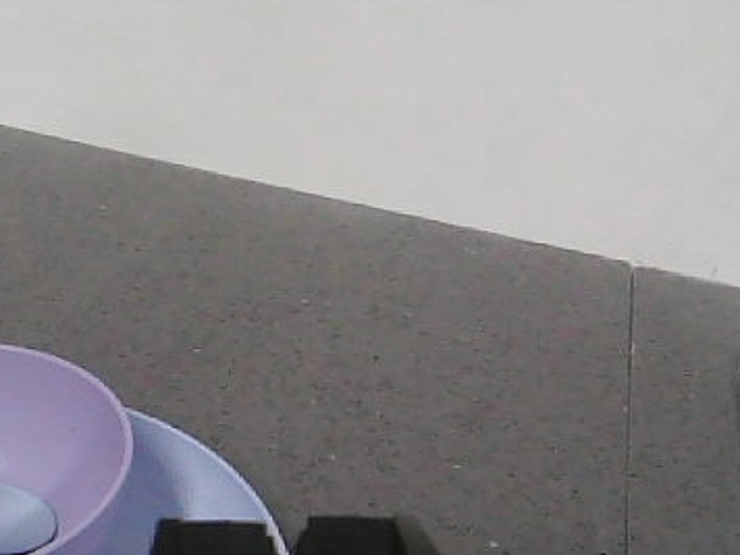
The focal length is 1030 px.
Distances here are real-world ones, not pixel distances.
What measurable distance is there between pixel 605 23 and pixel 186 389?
326 mm

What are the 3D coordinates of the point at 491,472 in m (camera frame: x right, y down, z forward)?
(0.055, 0.089, 0.474)

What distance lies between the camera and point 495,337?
0.576 meters

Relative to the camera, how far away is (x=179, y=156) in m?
0.721

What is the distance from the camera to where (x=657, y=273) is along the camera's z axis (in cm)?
67.3

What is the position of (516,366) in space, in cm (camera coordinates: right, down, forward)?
(7.7, 4.8, 55.4)

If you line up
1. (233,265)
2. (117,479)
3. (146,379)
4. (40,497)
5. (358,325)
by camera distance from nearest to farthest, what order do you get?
(117,479)
(40,497)
(146,379)
(358,325)
(233,265)

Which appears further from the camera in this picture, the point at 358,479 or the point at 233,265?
the point at 233,265

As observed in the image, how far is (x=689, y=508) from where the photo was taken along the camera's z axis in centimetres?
47.5

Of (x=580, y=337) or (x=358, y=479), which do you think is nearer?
(x=358, y=479)

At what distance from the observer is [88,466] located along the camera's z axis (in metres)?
0.386

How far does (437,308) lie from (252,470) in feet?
0.607

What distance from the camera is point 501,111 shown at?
0.655m

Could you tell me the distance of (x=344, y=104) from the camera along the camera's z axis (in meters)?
0.676

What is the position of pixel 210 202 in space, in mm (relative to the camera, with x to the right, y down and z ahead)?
(-105, -49, 677)

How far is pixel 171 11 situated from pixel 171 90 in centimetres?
5.3

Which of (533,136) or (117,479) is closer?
(117,479)

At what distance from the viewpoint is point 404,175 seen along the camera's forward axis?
69.0 centimetres

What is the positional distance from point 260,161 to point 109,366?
0.808 ft

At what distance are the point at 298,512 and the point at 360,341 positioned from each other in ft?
0.468

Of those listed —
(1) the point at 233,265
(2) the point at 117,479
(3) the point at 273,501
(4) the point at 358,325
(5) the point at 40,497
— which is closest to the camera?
(2) the point at 117,479

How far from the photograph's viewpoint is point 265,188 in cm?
70.6

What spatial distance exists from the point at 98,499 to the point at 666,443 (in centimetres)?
28.2
